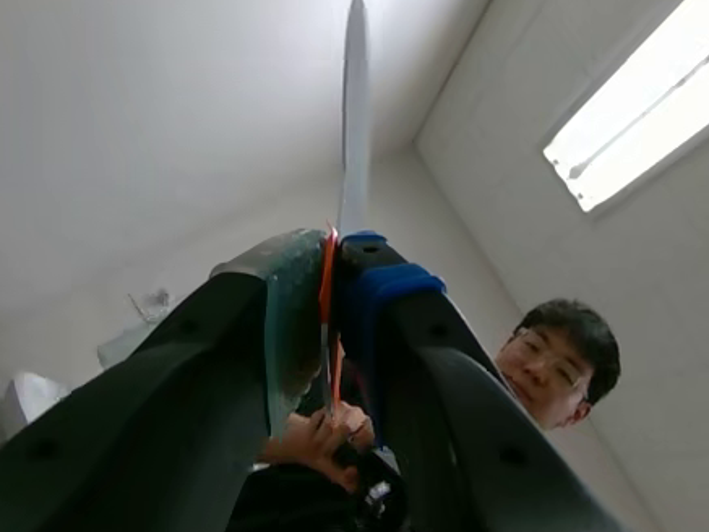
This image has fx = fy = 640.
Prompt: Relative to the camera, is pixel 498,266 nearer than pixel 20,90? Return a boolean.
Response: False

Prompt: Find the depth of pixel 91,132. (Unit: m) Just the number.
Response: 1.60

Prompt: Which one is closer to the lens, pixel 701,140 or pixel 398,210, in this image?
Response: pixel 701,140

